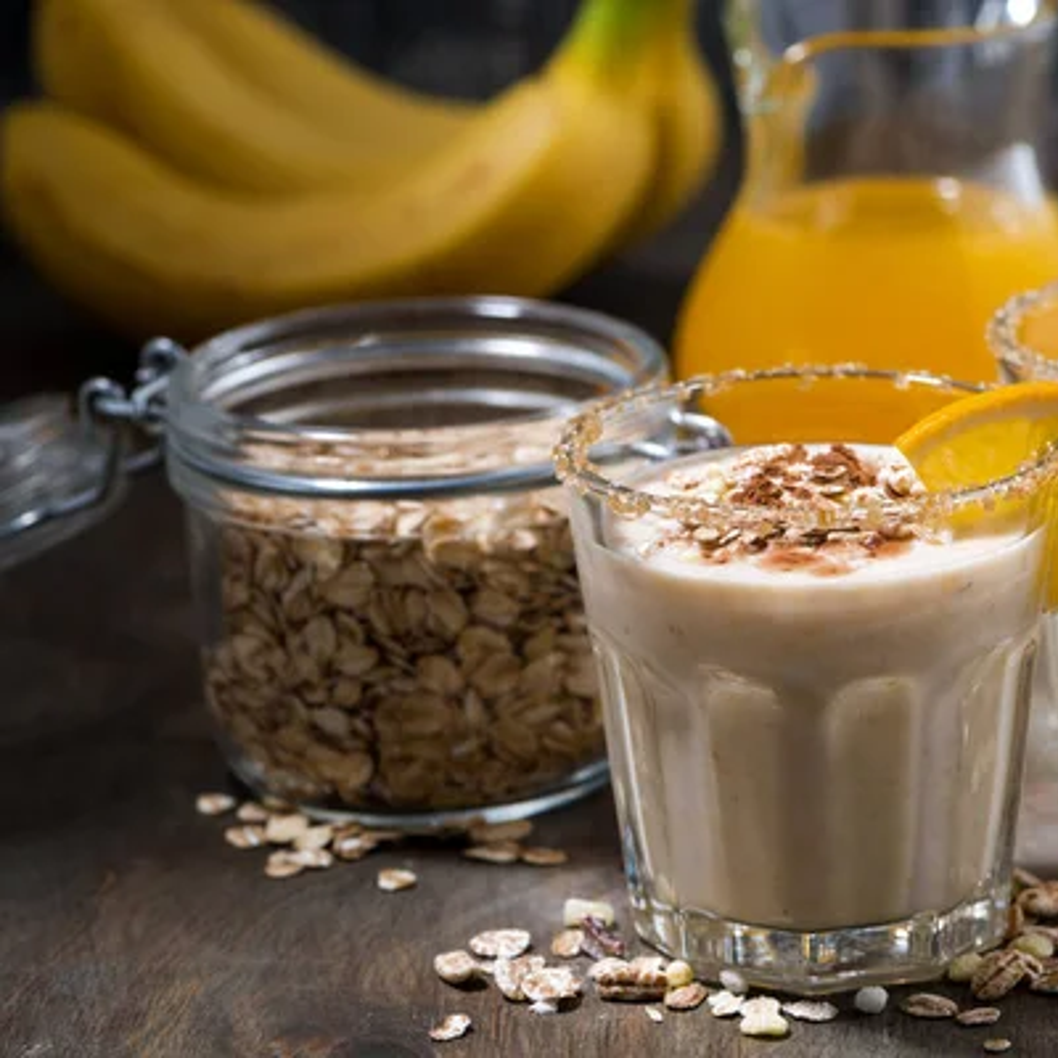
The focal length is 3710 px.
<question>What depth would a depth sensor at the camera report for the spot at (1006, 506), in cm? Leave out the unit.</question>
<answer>62.7</answer>
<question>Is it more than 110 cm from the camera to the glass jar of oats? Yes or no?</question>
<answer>no</answer>
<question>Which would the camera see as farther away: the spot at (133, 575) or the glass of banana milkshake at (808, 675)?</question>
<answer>spot at (133, 575)</answer>
